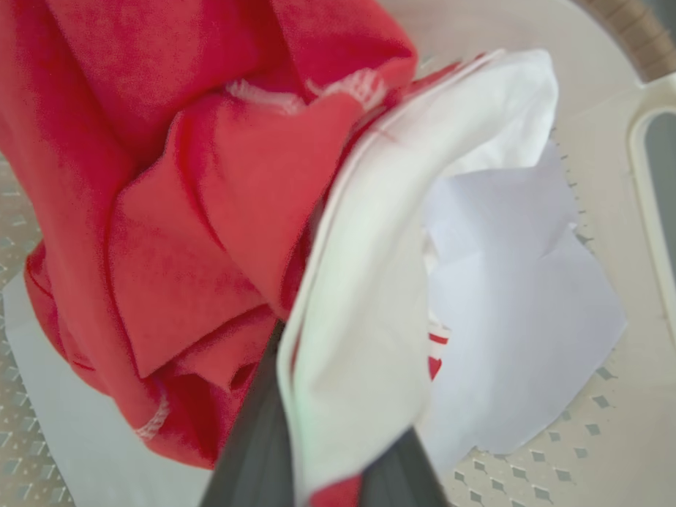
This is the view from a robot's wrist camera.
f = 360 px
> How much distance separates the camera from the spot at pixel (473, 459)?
It's 7.2 inches away.
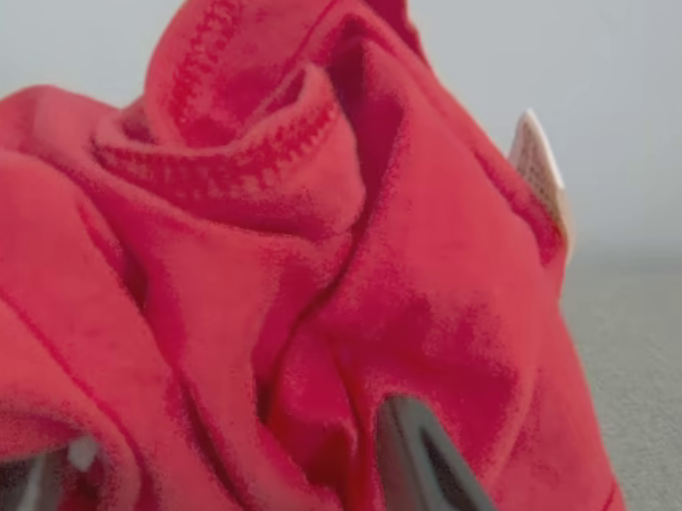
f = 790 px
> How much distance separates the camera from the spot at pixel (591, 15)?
It's 18.1 inches away.
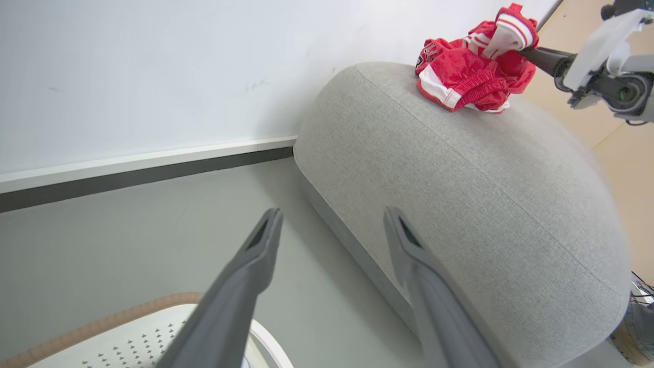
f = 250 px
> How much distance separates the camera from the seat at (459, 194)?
It's 12.9 inches away.
